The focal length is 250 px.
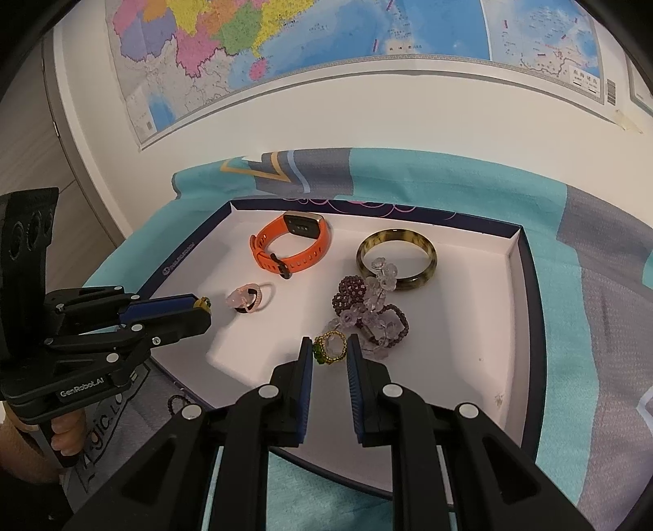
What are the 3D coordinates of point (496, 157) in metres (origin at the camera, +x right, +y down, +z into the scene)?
(0.178, -0.132, 0.195)

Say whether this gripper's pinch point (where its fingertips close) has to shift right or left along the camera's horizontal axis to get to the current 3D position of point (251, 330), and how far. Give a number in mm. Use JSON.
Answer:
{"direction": "left", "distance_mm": 56}

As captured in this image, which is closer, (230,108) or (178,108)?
(230,108)

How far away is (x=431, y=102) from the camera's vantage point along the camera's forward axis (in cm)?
19.3

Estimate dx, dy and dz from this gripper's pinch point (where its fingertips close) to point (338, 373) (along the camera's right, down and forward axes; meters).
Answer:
(0.005, 0.016, 0.009)

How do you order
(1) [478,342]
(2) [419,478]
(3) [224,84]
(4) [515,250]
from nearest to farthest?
(2) [419,478], (1) [478,342], (4) [515,250], (3) [224,84]

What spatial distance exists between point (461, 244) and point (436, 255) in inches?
1.30

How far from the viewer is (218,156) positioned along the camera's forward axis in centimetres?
39.0

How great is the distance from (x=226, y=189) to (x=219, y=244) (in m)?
0.204

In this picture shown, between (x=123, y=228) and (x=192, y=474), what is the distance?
1.510 metres

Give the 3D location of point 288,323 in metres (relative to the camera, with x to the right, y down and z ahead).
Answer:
(-0.027, 0.028, 0.169)

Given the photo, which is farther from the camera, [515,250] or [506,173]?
[506,173]

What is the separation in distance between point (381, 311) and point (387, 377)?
0.059m

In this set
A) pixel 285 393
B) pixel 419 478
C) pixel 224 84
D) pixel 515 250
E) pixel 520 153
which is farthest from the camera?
pixel 224 84

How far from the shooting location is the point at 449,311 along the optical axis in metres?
0.150

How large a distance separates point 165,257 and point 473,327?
1.138ft

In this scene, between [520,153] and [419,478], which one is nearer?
[419,478]

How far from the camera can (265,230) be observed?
0.745ft

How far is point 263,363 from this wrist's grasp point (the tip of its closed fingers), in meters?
0.051

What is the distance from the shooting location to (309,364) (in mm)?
101

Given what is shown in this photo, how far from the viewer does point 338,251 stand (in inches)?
8.23

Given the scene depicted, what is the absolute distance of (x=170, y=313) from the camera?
127 mm

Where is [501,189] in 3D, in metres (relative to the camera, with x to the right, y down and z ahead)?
(0.179, -0.096, 0.199)

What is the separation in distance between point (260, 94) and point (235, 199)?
0.539ft

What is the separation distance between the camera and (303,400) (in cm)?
8.0

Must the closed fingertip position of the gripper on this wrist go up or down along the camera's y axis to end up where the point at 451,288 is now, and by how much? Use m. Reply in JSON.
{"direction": "up", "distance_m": 0.032}

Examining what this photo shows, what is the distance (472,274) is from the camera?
0.165 meters
